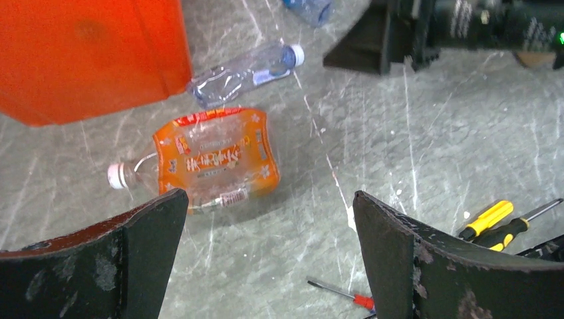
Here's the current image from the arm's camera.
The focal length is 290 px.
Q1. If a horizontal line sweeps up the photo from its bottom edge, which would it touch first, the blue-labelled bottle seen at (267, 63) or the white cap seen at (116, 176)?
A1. The white cap.

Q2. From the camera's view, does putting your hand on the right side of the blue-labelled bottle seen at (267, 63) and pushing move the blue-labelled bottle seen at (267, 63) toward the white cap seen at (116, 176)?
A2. Yes.

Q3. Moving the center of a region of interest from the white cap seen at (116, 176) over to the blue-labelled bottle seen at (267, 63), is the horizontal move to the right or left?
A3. Right.

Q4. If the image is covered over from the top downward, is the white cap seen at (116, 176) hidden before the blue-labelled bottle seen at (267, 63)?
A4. No.

